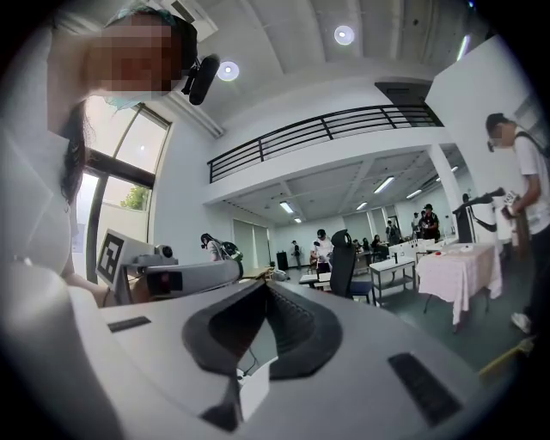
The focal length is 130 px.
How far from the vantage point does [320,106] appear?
241.7 centimetres

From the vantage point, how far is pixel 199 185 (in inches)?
113.36

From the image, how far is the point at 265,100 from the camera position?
285.2 cm

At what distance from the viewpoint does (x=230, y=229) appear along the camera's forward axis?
368.4 cm

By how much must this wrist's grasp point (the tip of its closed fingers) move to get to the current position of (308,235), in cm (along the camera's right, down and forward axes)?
(165.8, 63.9, 524.0)

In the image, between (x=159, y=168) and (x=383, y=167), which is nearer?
(x=159, y=168)

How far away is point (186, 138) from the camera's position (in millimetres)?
2617

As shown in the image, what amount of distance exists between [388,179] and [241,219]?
14.962ft

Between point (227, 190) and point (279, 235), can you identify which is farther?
point (279, 235)

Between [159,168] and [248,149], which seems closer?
[159,168]

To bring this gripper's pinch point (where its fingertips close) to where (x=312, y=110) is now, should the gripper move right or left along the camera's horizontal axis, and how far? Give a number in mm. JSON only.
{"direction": "right", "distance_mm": 1018}

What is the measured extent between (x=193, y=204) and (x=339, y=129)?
11.717 ft

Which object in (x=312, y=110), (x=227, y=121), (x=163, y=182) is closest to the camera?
(x=163, y=182)

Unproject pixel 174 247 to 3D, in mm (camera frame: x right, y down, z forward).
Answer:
(-1743, 519, 2041)

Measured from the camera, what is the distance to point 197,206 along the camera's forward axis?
272.9 cm

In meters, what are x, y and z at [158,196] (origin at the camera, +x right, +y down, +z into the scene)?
(-2.015, -0.406, 1.904)

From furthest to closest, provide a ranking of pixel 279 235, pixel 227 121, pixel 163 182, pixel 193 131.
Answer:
pixel 279 235 > pixel 227 121 > pixel 193 131 > pixel 163 182

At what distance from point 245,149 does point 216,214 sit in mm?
1799

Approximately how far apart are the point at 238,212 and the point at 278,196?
1.47m

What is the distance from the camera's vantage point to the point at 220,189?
280.0 cm

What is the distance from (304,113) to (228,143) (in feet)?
7.02

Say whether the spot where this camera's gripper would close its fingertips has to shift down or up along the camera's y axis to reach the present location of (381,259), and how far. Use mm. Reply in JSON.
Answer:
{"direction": "down", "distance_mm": 1485}

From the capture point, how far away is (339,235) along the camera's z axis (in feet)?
3.98

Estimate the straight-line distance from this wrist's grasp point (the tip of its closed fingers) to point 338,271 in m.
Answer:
1.35

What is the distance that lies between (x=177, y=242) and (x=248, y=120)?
3.49 meters

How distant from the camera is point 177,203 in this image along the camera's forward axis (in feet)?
7.43

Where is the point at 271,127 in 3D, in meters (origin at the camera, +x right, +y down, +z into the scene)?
(0.049, -2.222, 2.777)
